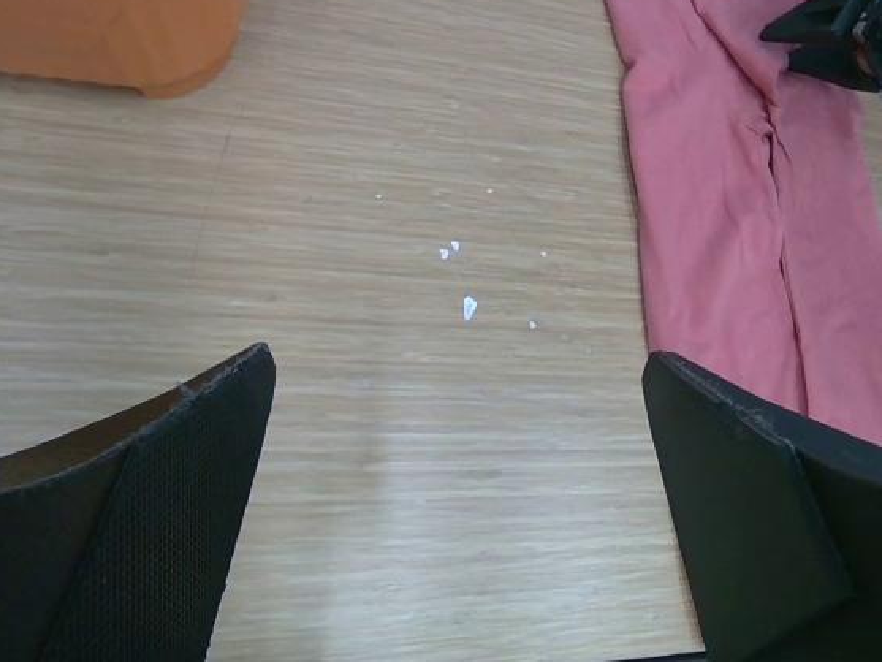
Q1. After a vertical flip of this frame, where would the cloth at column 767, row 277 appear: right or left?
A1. Right

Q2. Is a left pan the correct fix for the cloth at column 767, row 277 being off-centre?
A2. No

